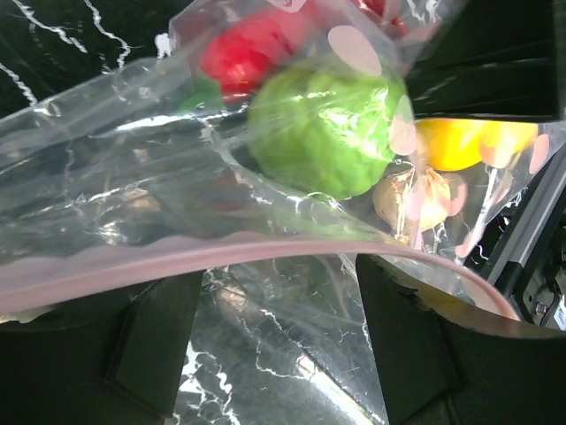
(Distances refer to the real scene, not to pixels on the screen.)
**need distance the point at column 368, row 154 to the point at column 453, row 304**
~3.5 in

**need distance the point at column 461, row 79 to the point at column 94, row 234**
~7.0 in

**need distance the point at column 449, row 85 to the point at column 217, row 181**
~4.7 in

